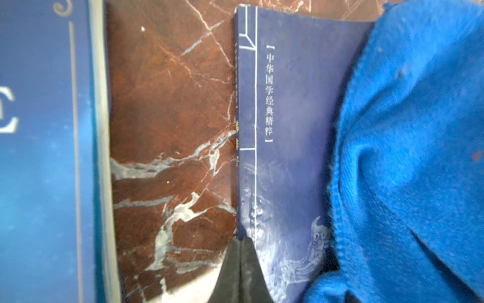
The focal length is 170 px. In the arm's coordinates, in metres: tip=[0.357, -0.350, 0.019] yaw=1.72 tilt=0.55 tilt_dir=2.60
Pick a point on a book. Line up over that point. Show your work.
Book: at (298, 54)
Where the gripper would land: (235, 237)
Gap right in the image ≈ 0.037 m
Gap up in the image ≈ 0.103 m
Image right, in the arm's axes = (cos(yaw), sin(yaw)) = (cos(1.72), sin(1.72)) = (-0.149, 0.989)
Image up, in the arm's axes = (-sin(yaw), cos(yaw)) = (-0.989, -0.149)
Move = gap right × image right + gap up × image up = 0.037 × (-0.149, 0.989) + 0.103 × (-0.989, -0.149) = (-0.107, 0.021) m
Goal = tip + move = (0.357, -0.350) + (-0.107, 0.021) = (0.250, -0.329) m
Length of the move = √((-0.107)² + 0.021²) = 0.109 m
Lined up before the move (within 0.02 m)? 0.109 ≥ 0.02, so no
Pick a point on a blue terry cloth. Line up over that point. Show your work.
Blue terry cloth: at (407, 183)
Where the gripper would land: (235, 237)
Gap right in the image ≈ 0.093 m
Gap up in the image ≈ 0.031 m
Image right, in the arm's axes = (cos(yaw), sin(yaw)) = (cos(1.72), sin(1.72)) = (-0.149, 0.989)
Image up, in the arm's axes = (-sin(yaw), cos(yaw)) = (-0.989, -0.149)
Move = gap right × image right + gap up × image up = 0.093 × (-0.149, 0.989) + 0.031 × (-0.989, -0.149) = (-0.045, 0.087) m
Goal = tip + move = (0.357, -0.350) + (-0.045, 0.087) = (0.312, -0.263) m
Length of the move = √((-0.045)² + 0.087²) = 0.098 m
Lined up before the move (within 0.02 m)? 0.098 ≥ 0.02, so no
